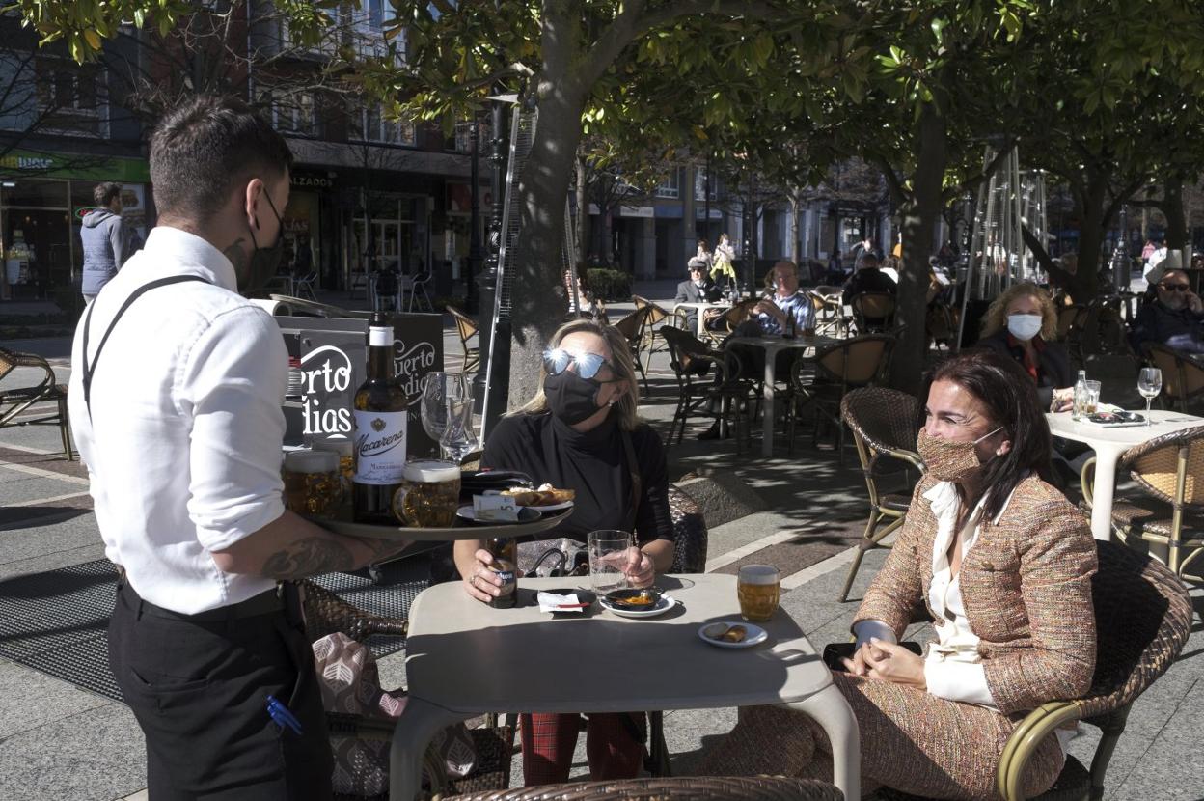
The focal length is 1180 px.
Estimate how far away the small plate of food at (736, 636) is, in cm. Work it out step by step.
Edge pixels: (697, 634), (767, 634)
Real size ≈ 16.0 cm
Apparent size = 767 - 697 = 70 px
Distance = focal length × real size / apparent size = 1180 × 16.0 / 70 = 269.7 cm
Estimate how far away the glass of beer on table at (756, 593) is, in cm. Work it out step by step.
Edge pixels: (758, 564), (758, 622)
Real size ≈ 13.8 cm
Apparent size = 622 - 564 = 58 px
Distance = focal length × real size / apparent size = 1180 × 13.8 / 58 = 280.8 cm
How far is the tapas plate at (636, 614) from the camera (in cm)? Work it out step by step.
Edge pixels: (603, 609), (677, 604)
Real size ≈ 18.1 cm
Apparent size = √((677 - 603)² + (609 - 604)²) = 74 px
Distance = focal length × real size / apparent size = 1180 × 18.1 / 74 = 288.6 cm
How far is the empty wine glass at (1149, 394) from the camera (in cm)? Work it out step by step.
Edge pixels: (1149, 365), (1149, 423)
Real size ≈ 32.5 cm
Apparent size = 423 - 365 = 58 px
Distance = focal length × real size / apparent size = 1180 × 32.5 / 58 = 661.2 cm
